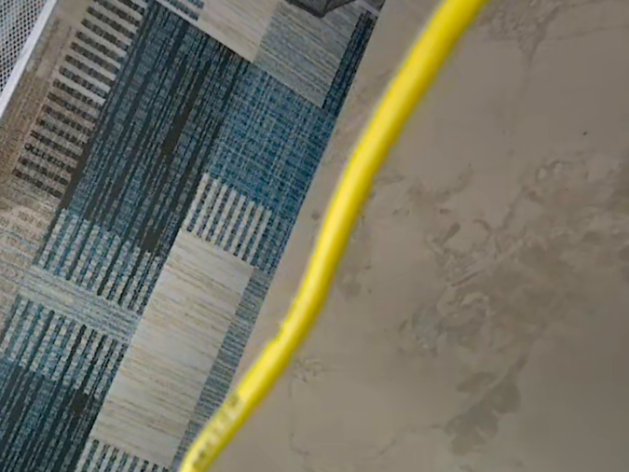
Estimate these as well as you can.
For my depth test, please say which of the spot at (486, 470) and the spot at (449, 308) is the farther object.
spot at (449, 308)
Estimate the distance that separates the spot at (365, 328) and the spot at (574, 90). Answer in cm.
23.0
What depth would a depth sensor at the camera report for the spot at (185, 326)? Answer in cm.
75.6
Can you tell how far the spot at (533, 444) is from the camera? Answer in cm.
41.1
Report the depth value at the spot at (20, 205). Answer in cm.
64.3
